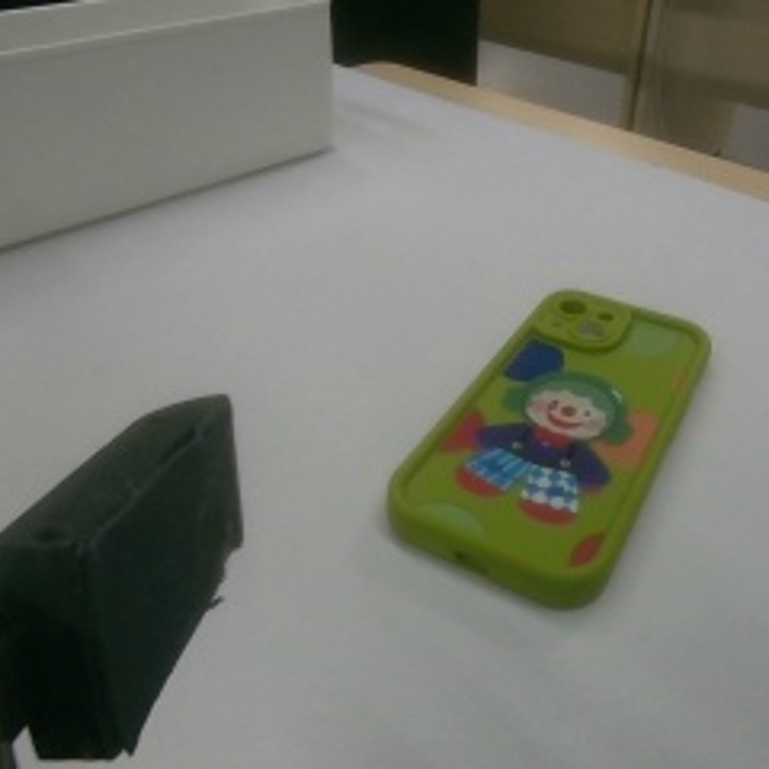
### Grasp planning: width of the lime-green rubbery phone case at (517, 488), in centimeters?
roughly 7 cm

